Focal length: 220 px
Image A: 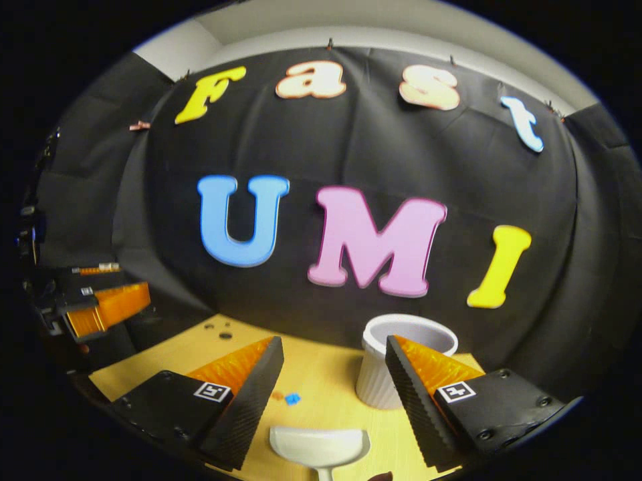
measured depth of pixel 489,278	51 centimetres.
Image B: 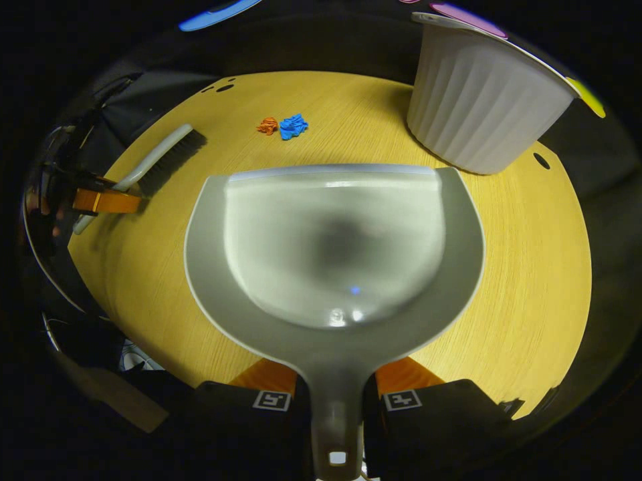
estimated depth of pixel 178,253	21 centimetres.
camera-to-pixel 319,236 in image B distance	16 centimetres.
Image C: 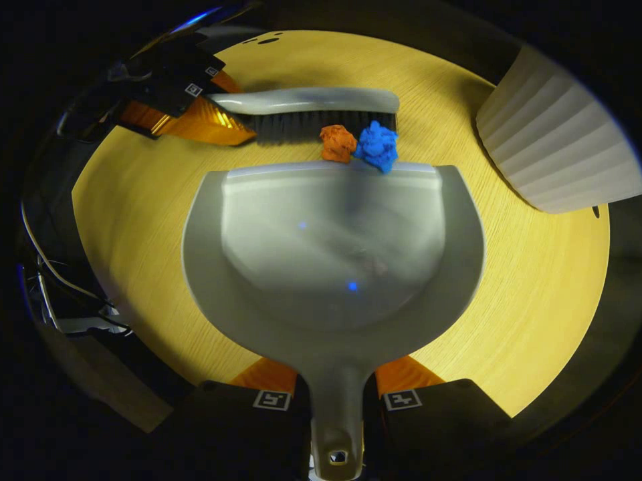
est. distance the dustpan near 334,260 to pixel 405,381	10 centimetres.
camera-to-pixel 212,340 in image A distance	61 centimetres.
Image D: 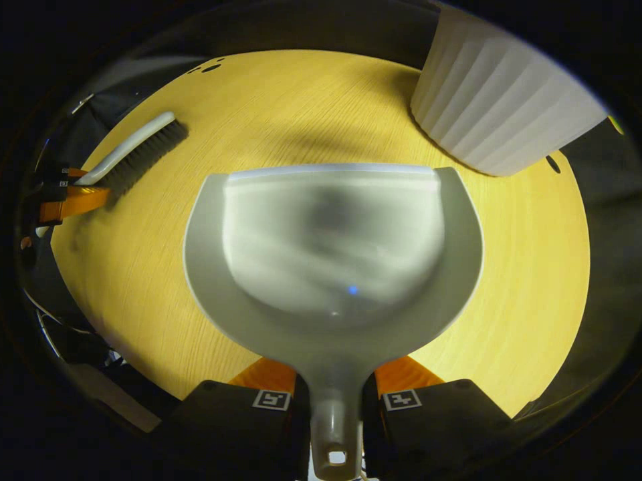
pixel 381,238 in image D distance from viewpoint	16 centimetres.
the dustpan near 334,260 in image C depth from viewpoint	16 centimetres.
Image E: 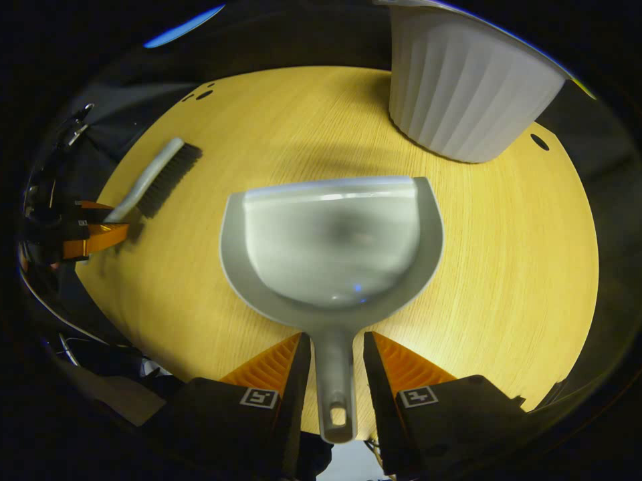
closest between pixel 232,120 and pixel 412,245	Pixel 412,245.
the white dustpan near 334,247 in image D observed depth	16 centimetres.
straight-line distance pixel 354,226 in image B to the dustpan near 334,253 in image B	3 centimetres.
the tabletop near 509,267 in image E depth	16 centimetres.
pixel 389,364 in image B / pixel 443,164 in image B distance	26 centimetres.
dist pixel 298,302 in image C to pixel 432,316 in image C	9 centimetres.
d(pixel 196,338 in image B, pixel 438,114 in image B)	36 centimetres.
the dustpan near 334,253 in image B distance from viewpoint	16 centimetres.
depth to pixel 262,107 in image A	50 centimetres.
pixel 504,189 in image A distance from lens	44 centimetres.
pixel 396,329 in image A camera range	50 centimetres.
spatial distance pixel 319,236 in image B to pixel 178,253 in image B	17 centimetres.
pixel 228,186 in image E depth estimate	23 centimetres.
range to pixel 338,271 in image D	15 centimetres.
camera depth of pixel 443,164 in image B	22 centimetres.
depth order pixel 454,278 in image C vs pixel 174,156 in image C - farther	Pixel 174,156 in image C.
